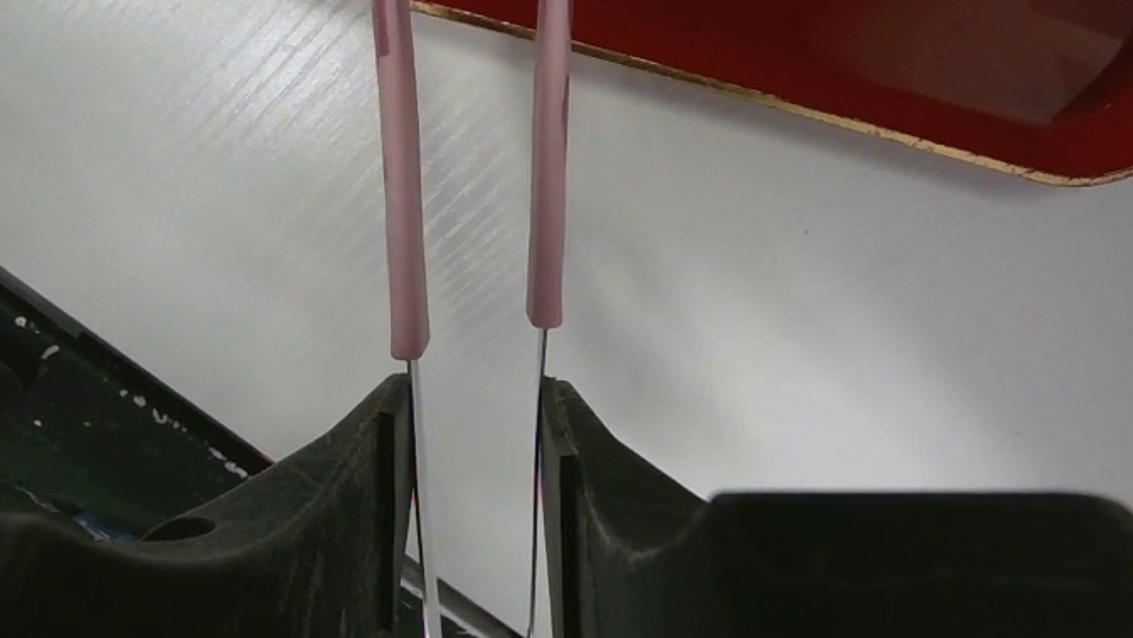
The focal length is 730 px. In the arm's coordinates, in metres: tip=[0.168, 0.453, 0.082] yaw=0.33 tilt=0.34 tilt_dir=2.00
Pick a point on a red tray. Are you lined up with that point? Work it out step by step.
Red tray: at (978, 29)
Going straight down, the gripper lands at: (498, 239)
Offset right in the picture ≈ 0.117 m
Offset up in the picture ≈ 0.059 m
Picture right, in the arm's axes = (cos(yaw), sin(yaw)) = (cos(0.33), sin(0.33)) = (0.946, 0.324)
Picture up, in the arm's axes = (-sin(yaw), cos(yaw)) = (-0.324, 0.946)
Move = offset right * picture right + offset up * picture up = 0.117 * (0.946, 0.324) + 0.059 * (-0.324, 0.946) = (0.092, 0.094) m
Goal = tip + move = (0.168, 0.453) + (0.092, 0.094) = (0.260, 0.547) m
Length of the move = sqrt(0.092^2 + 0.094^2) = 0.132 m
Lined up (within 0.02 m)? 0.132 >= 0.02, so no
